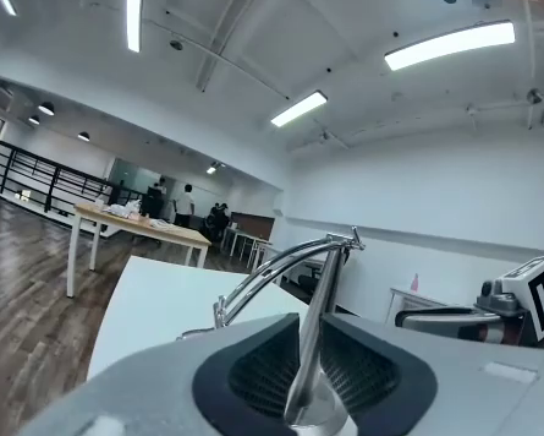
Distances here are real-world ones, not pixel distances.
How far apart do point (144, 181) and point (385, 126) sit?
236.79 inches

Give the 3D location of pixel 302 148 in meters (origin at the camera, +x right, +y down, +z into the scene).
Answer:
(0.681, -1.625, 4.110)

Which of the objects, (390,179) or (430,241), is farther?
(390,179)

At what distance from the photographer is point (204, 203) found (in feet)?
17.87

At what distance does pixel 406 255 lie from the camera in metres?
2.00

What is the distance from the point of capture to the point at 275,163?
4396 millimetres

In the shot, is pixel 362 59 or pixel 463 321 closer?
pixel 463 321

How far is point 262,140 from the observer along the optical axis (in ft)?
13.74

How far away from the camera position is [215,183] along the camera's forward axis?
215.32 inches

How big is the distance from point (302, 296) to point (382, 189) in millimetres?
2067

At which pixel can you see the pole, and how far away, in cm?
(312, 327), 17.7 cm

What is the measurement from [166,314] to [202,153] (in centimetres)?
376.0

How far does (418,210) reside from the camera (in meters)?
1.95

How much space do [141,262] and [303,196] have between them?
3.70 metres

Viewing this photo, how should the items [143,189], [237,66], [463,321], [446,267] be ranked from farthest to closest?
[143,189] → [237,66] → [446,267] → [463,321]

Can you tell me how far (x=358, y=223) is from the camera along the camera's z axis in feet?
8.92

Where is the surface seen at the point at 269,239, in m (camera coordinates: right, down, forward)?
(-0.070, 0.553, 4.743)

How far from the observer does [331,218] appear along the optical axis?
3.22m
